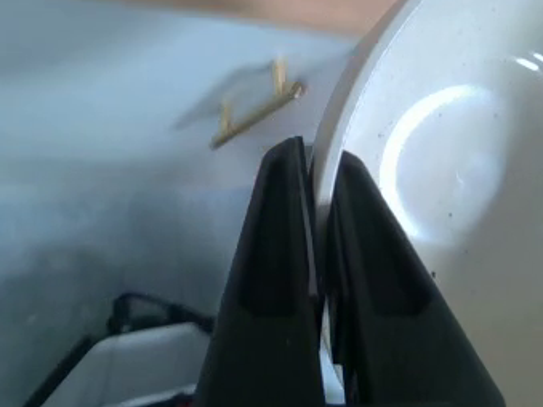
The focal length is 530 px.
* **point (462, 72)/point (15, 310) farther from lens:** point (15, 310)
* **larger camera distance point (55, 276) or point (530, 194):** point (55, 276)
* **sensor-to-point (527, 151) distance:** 158mm
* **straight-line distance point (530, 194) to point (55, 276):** 867mm
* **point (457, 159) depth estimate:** 156mm
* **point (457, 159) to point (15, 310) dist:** 872mm
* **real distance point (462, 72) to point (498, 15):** 18mm
